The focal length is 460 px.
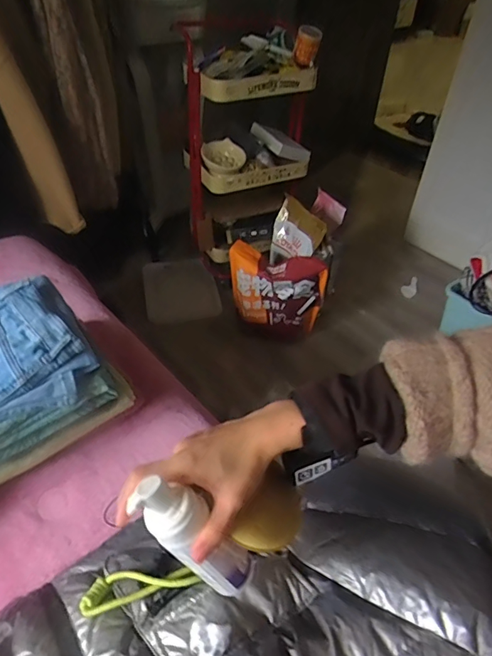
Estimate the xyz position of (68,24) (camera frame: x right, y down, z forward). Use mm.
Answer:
(-428, -733, 1100)

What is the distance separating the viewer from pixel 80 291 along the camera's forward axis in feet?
3.37

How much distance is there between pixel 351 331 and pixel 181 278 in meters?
0.68

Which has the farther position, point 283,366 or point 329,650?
point 283,366

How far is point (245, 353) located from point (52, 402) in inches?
35.38

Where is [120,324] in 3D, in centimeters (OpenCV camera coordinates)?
(-26.9, -0.7, 97.6)

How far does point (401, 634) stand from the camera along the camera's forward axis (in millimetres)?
437

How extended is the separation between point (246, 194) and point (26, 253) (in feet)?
2.58

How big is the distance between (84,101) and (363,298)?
1221mm

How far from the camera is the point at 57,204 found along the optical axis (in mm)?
1266

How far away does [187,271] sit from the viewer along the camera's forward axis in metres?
1.82

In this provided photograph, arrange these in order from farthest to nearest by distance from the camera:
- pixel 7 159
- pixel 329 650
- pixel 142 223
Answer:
pixel 142 223 > pixel 7 159 > pixel 329 650

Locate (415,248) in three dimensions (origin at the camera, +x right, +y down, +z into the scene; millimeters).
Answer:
(730, -344, 1959)

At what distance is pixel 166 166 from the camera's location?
5.809 ft

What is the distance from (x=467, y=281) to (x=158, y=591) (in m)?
1.34

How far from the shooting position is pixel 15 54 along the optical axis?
1.09 metres

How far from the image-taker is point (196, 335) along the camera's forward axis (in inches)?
62.80

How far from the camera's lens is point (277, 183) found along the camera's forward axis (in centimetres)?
161.6

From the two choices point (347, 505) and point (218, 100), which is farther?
point (218, 100)

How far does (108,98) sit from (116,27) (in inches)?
7.61

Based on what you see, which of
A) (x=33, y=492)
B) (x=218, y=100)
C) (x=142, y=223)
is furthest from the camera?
(x=142, y=223)

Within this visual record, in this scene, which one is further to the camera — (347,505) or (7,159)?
(7,159)

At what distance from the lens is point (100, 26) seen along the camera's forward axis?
118.7 centimetres
